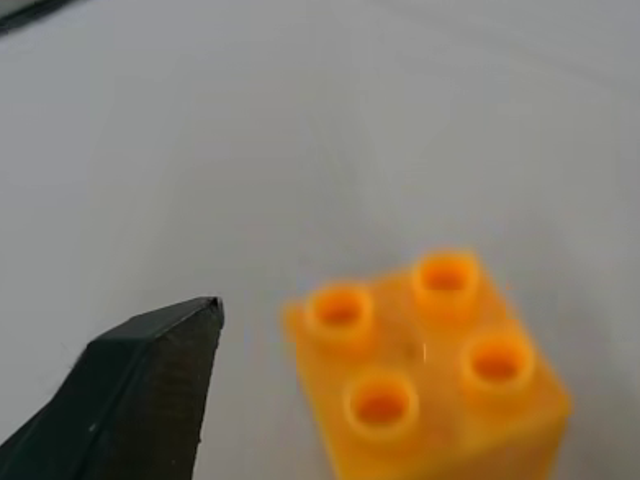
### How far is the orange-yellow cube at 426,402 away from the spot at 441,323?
About 0.015 m

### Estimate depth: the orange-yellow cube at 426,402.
About 0.093 m

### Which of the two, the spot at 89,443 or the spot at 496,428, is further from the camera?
The spot at 496,428

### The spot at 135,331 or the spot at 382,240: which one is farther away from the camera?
The spot at 382,240

